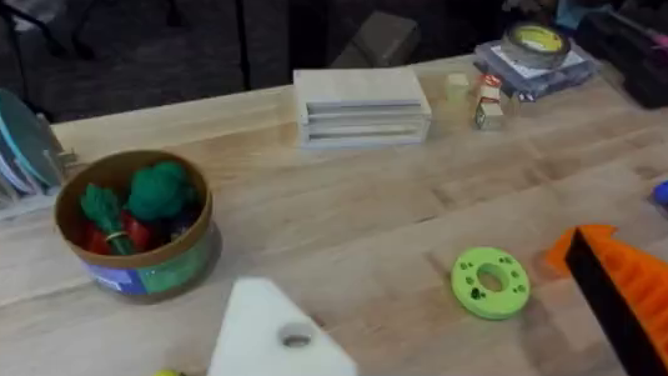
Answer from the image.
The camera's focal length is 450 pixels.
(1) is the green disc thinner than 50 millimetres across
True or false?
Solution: False.
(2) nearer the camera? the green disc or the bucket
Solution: The bucket is nearer.
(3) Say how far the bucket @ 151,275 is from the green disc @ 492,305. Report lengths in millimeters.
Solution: Somewhere around 352 millimetres.
